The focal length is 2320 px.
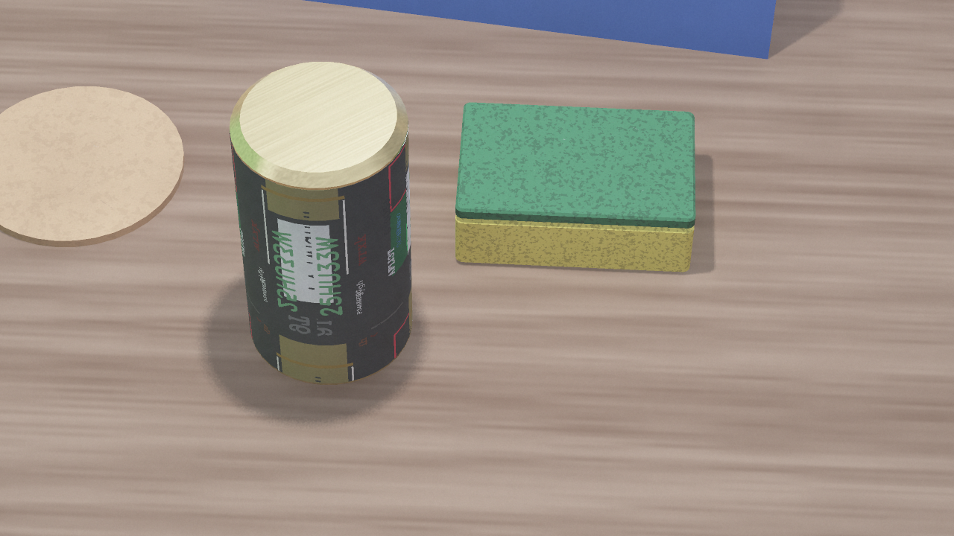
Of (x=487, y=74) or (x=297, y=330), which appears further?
(x=487, y=74)

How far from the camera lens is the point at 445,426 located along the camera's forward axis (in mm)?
914

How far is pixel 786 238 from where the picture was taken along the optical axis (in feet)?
3.219

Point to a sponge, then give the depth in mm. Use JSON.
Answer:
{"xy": [576, 187], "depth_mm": 953}

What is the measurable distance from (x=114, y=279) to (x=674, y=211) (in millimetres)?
234

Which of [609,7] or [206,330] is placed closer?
[206,330]

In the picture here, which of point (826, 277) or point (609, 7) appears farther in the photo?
point (609, 7)

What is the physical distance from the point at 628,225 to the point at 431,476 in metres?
0.136

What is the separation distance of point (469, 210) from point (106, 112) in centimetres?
18.4

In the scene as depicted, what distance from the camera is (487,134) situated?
973 mm

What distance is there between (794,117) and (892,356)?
14.0 cm

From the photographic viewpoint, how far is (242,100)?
862mm

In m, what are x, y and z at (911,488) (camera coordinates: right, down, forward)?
(0.168, 0.085, 0.895)

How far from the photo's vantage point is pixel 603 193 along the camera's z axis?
0.951 metres

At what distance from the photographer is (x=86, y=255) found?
972mm

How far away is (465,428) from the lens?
91.3 centimetres

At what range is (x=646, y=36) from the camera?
1056mm

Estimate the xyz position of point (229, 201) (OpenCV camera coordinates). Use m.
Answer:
(-0.106, -0.029, 0.993)
